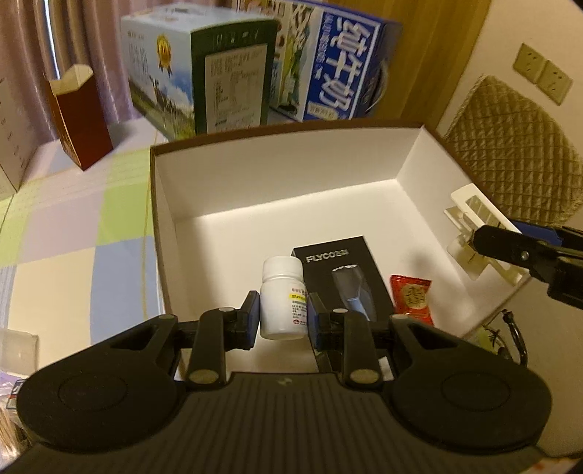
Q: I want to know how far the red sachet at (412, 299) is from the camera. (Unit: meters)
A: 0.273 m
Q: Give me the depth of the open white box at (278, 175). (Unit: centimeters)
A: 31.4 cm
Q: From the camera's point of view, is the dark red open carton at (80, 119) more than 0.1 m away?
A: Yes
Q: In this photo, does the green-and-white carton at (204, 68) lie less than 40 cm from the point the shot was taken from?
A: Yes
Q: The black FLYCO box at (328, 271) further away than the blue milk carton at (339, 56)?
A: No
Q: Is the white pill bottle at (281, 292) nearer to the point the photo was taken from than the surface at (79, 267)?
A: Yes
